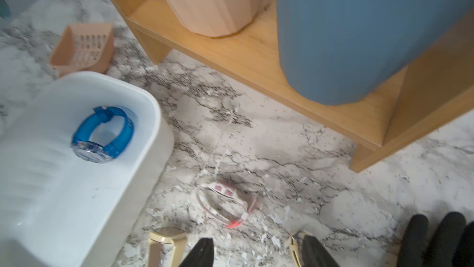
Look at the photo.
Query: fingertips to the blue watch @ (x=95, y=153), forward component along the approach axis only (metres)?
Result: 0.13 metres
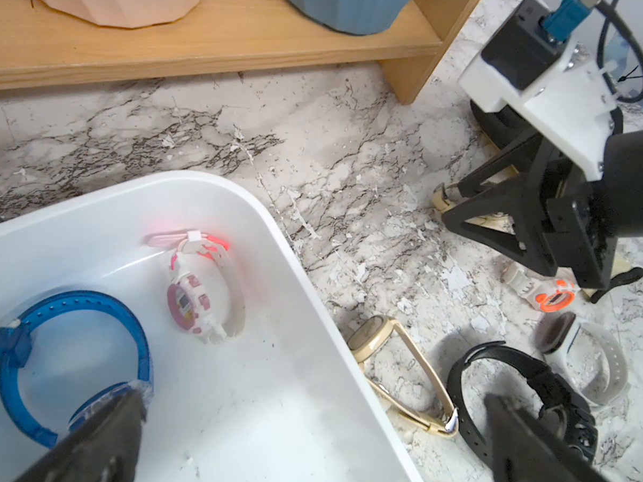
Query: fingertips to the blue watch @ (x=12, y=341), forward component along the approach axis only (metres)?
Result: 0.07 metres
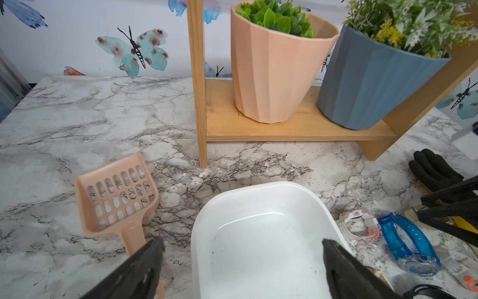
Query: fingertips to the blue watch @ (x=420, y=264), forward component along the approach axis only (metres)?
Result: 0.07 metres
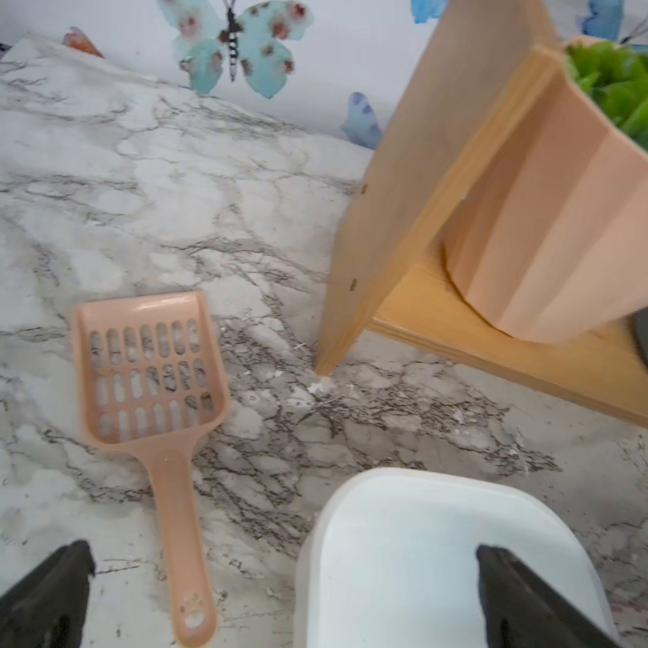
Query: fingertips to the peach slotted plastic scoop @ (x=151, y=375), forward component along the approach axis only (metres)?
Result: 0.17 metres
